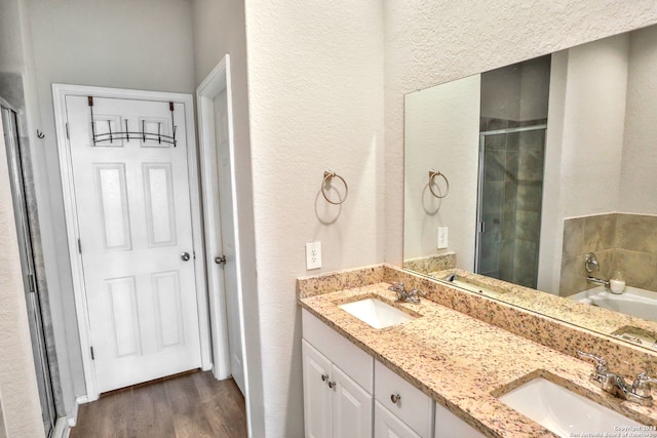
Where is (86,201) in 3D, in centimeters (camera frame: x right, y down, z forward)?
(-163, -12, 238)

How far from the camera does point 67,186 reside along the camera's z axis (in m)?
2.31

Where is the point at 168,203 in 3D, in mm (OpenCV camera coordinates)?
(-1184, -114, 2611)

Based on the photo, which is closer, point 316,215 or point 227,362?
point 316,215

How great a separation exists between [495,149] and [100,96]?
2.46 meters

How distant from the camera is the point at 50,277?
7.00 ft

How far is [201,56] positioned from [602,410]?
2.71m

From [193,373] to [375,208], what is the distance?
6.65 feet

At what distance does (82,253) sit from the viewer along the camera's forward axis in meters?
2.40

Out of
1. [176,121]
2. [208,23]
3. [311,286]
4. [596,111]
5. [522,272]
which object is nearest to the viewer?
[596,111]

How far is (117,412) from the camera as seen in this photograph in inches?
92.8

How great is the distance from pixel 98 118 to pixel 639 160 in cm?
286

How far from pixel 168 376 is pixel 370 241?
1994 mm

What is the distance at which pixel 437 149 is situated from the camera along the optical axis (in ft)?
5.72

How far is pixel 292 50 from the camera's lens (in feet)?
5.44

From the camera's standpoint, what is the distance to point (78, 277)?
2389 mm

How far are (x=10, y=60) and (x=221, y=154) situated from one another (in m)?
1.20

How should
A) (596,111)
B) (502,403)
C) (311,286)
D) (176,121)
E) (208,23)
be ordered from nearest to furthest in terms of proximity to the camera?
1. (502,403)
2. (596,111)
3. (311,286)
4. (208,23)
5. (176,121)

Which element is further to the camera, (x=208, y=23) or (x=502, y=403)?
(x=208, y=23)

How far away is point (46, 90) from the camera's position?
2.23 metres

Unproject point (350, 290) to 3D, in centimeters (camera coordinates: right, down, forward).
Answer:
(12, 39, 190)

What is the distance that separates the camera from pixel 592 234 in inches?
47.2

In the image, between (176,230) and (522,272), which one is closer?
(522,272)
